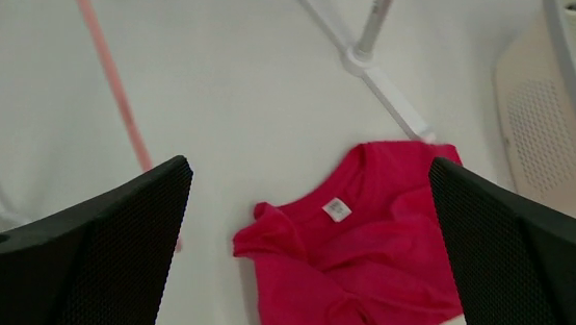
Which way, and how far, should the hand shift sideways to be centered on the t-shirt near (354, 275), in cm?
right: 4.7

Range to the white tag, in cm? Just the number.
55.7

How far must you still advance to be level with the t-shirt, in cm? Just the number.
8.3

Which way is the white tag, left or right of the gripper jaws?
right

